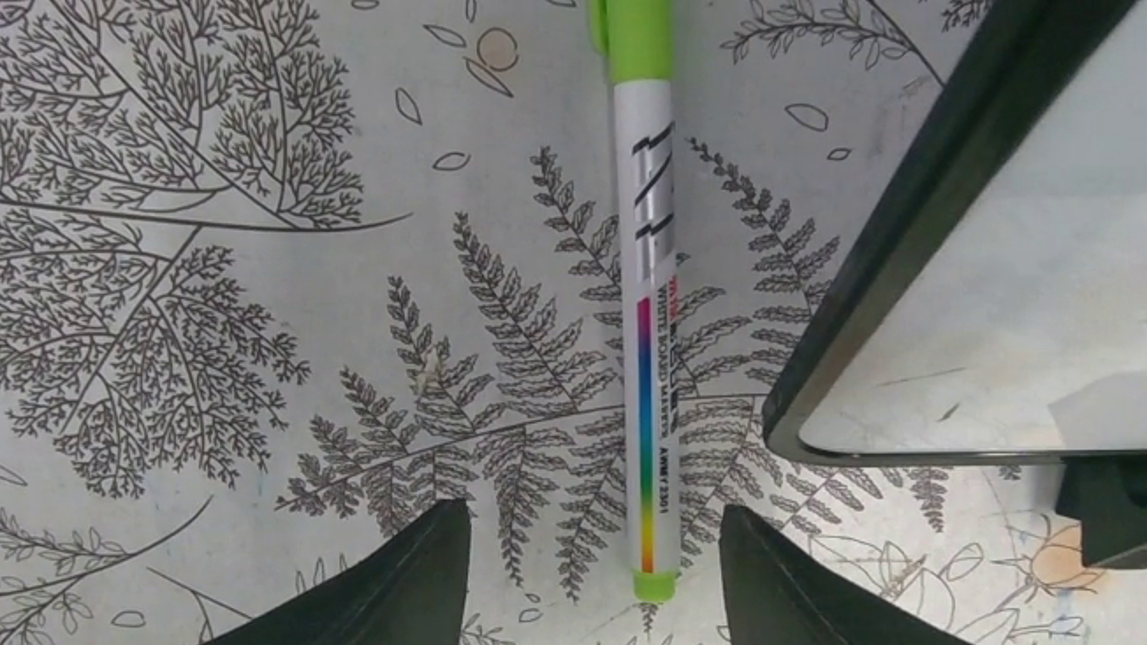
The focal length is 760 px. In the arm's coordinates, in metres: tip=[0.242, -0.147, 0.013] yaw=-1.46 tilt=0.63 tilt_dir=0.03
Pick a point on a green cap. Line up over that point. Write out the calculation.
Green cap: at (644, 50)
Spot straight below the gripper: (595, 503)
Error right in the image ~ 0.009 m
Error up in the image ~ 0.086 m
Image right, in the arm's axes = (cos(yaw), sin(yaw)) = (cos(-1.46), sin(-1.46)) = (0.111, -0.994)
Image up, in the arm's axes = (-sin(yaw), cos(yaw)) = (0.994, 0.111)
Move = error right * image right + error up * image up = 0.009 * (0.111, -0.994) + 0.086 * (0.994, 0.111) = (0.086, 0.001) m
Target = tip + move = (0.242, -0.147) + (0.086, 0.001) = (0.328, -0.146) m
Distance to move = sqrt(0.086**2 + 0.001**2) = 0.086 m
Lined up before moving (within 0.02 m)? 0.086 >= 0.02, so no
